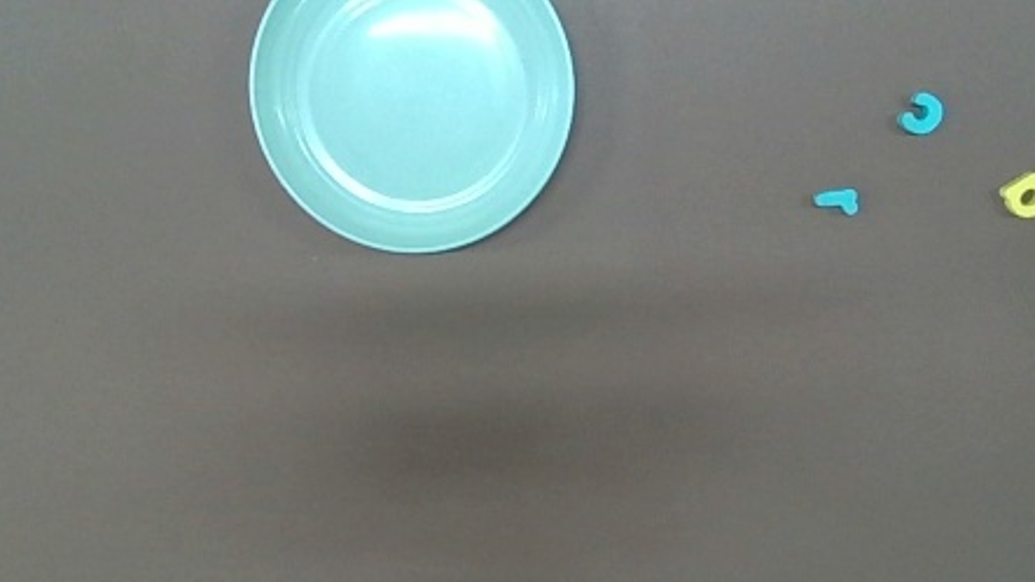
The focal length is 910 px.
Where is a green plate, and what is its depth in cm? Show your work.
Position in the image: (407, 61)
Opposite edges: (251, 86), (573, 86)
Size in the image = 573 - 251 = 322 px
Physical size: about 19.7 cm
Distance from the camera = focal length * physical size / size in the image = 910 * 19.7 / 322 = 55.7 cm
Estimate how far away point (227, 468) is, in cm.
62.5
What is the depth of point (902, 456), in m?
0.601
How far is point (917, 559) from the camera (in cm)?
61.4
